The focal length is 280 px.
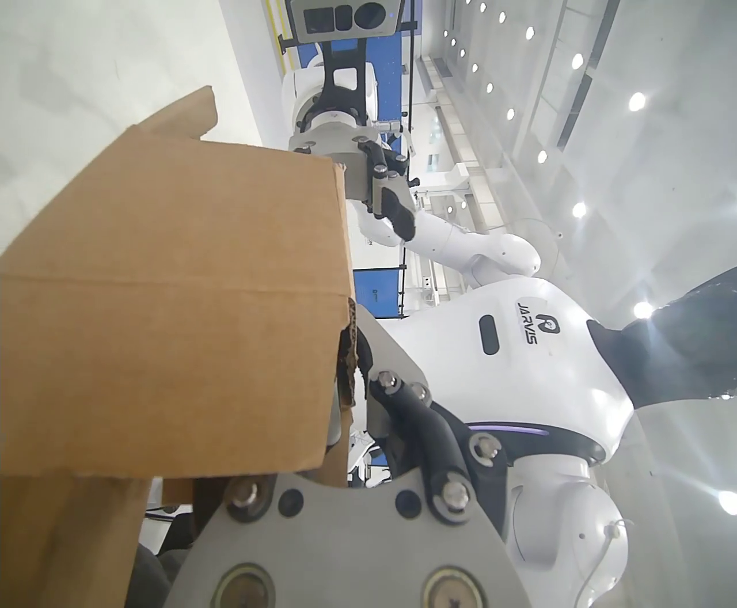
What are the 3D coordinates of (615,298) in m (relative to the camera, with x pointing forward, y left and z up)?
(3.638, -3.670, 0.151)

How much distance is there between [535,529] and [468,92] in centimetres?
811.7

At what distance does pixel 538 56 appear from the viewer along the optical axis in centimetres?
415.6

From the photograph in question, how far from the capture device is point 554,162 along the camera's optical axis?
439.5 centimetres

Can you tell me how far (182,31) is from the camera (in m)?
0.363

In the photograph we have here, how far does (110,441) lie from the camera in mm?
42

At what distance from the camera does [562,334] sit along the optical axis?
1.218 ft

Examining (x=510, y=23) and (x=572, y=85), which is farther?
(x=510, y=23)

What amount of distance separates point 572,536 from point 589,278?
16.593 feet

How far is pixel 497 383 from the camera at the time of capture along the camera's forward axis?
1.230ft

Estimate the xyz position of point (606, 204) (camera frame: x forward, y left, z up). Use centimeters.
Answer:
(366.5, -359.4, 148.7)

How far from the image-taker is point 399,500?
58mm

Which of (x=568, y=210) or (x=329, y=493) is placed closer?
(x=329, y=493)

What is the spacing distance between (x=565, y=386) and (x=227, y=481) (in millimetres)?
423

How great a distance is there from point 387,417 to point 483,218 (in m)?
6.571

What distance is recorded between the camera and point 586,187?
393.7cm

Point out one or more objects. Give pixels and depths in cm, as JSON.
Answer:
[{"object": "carton", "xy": [173, 299], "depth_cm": 5.3}]

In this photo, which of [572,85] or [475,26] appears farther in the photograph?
[475,26]
